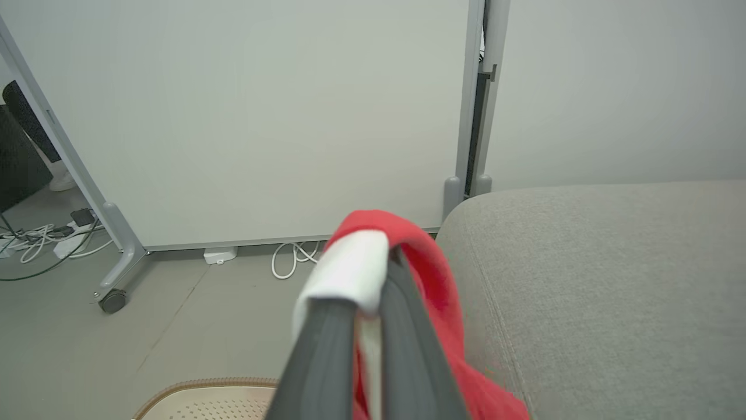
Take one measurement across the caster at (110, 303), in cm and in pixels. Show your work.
Physical size: about 7.2 cm
Opposite edges: (103, 311), (124, 291)
Apparent size = sqrt((124 - 103)^2 + (311 - 291)^2) = 29 px
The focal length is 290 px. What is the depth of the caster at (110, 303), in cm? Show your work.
Depth = focal length * physical size / apparent size = 290 * 7.2 / 29 = 72.0 cm
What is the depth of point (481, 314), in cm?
30.4
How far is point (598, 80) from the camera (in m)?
0.60
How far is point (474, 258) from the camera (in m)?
0.36
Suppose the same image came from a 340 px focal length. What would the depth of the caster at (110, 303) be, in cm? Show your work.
Depth = focal length * physical size / apparent size = 340 * 7.2 / 29 = 84.4 cm
